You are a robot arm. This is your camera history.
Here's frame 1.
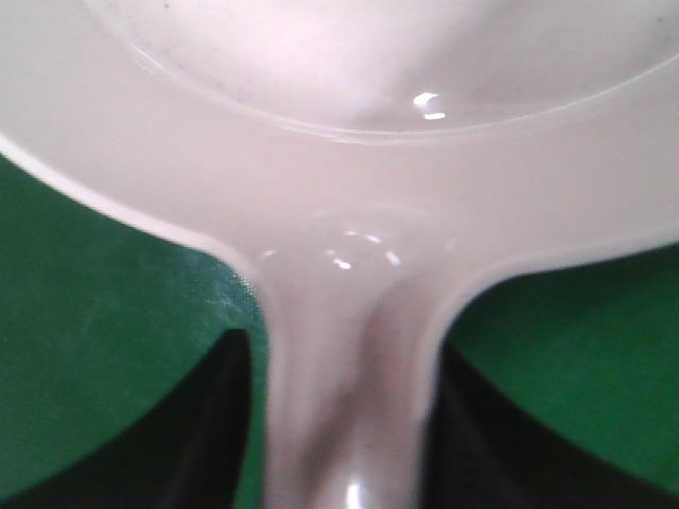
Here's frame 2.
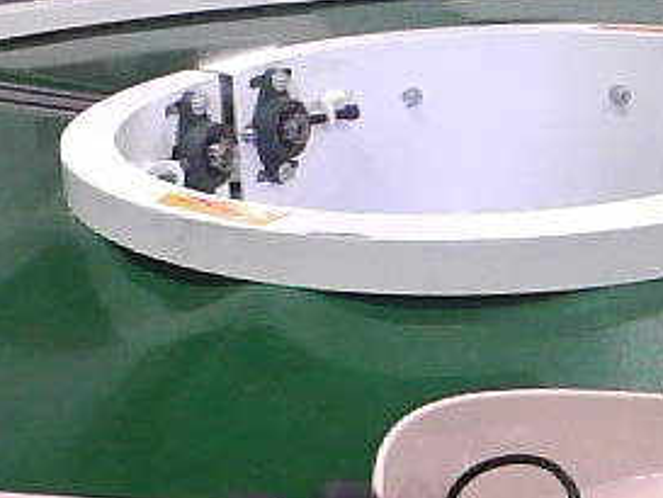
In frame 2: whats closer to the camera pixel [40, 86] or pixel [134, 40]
Pixel [40, 86]

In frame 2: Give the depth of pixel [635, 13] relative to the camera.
About 1477 mm

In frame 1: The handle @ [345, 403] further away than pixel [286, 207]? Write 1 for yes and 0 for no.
0

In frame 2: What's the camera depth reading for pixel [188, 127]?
About 1004 mm

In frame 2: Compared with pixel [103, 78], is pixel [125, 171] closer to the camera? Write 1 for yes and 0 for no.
1

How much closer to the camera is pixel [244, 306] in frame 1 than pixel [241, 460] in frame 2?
323 mm

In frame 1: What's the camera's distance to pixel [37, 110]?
About 114 mm

